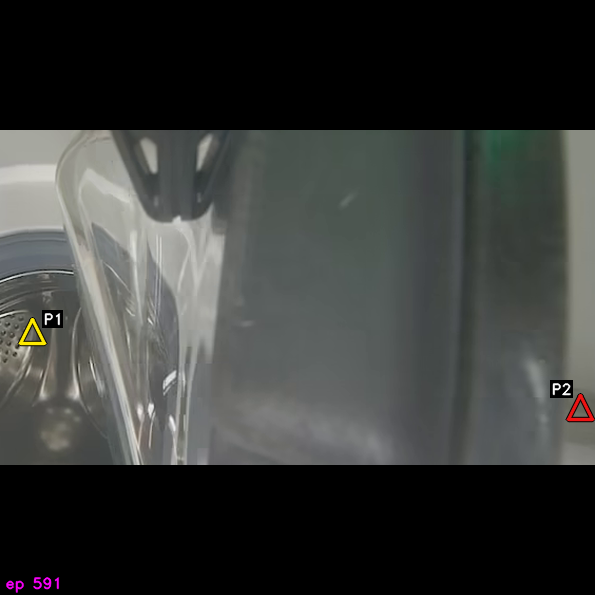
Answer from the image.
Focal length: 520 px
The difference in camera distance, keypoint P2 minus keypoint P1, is 108.0 centimetres.
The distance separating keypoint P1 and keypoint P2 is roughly 149.4 centimetres.
